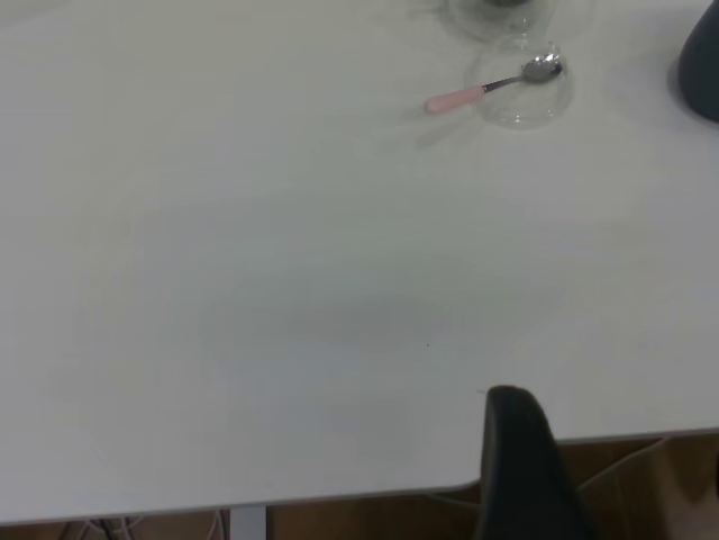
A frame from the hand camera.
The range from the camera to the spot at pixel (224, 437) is 45.4 cm.
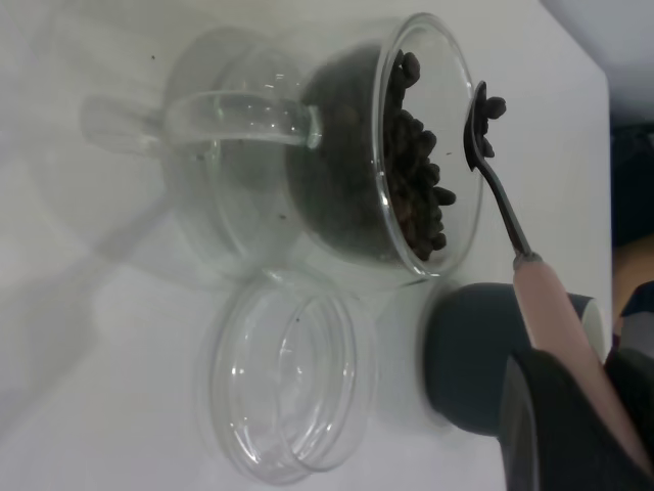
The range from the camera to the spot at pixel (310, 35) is 28.9 cm.
